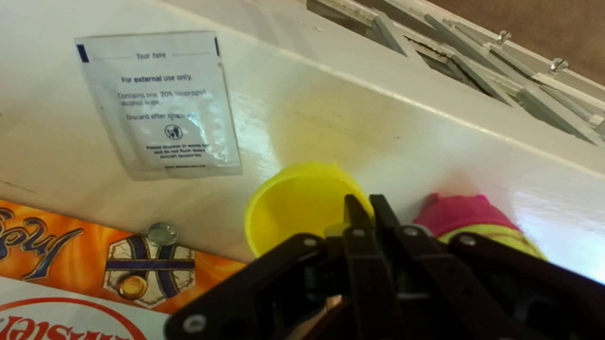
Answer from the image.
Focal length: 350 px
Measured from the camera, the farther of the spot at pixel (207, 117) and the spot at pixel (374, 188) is the spot at pixel (374, 188).
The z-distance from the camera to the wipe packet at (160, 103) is 16.8 cm.
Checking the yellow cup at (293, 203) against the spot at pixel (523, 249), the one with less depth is the spot at pixel (523, 249).
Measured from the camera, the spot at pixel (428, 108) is 17.4 cm away.
